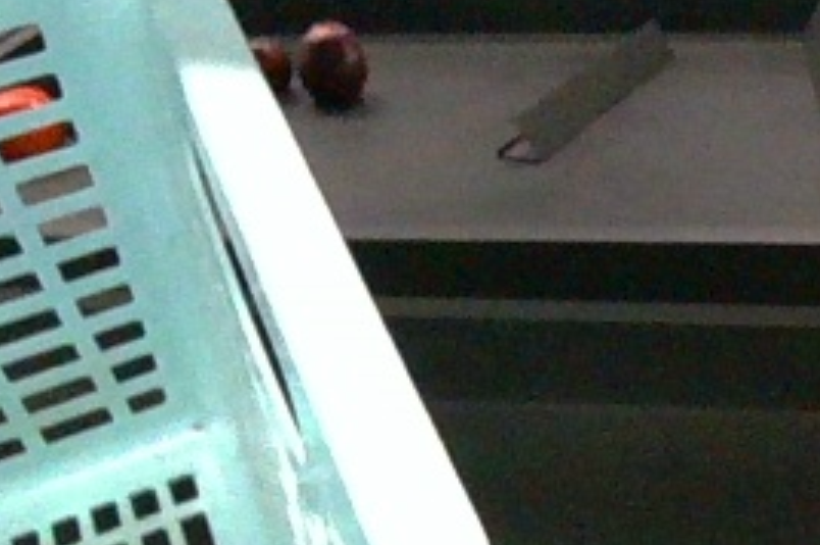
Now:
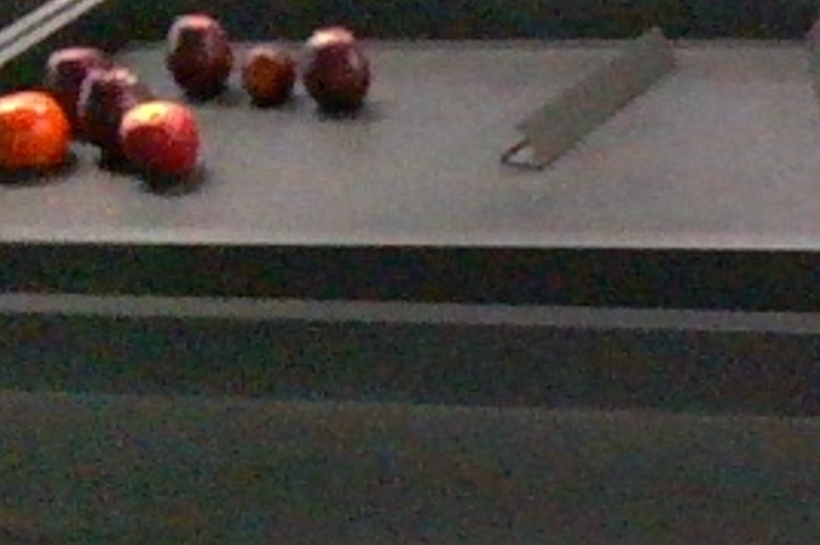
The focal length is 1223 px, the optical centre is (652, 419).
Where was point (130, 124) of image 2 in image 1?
hidden
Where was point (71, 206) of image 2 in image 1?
hidden
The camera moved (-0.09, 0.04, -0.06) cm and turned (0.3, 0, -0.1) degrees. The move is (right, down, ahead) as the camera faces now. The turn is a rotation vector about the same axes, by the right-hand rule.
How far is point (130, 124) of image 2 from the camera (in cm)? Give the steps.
Same point in image 1: hidden, so can't triangulate
Depth by eye ~ 120.5 cm
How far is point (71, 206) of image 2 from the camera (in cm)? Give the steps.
Same point in image 1: hidden, so can't triangulate
Depth by eye ~ 115.8 cm
